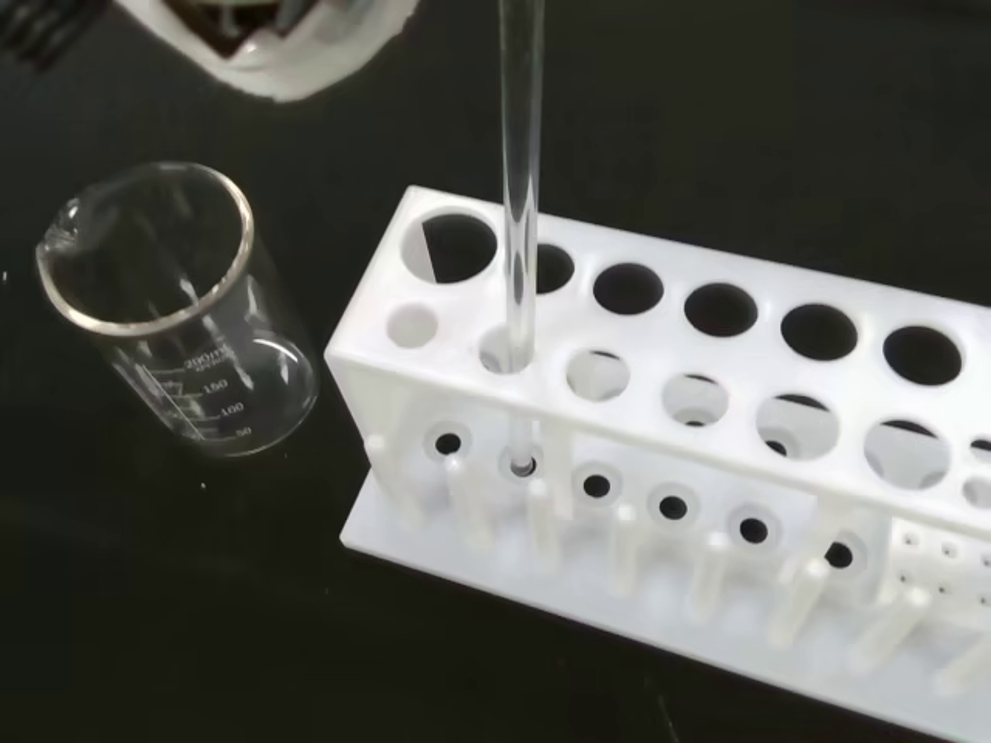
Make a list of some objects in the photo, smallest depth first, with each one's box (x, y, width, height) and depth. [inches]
clear glass rod: [500, 0, 45, 474]; 8.2 in
white test tube rack: [325, 187, 666, 556]; 10.0 in
glass beaker: [36, 163, 283, 294]; 13.5 in

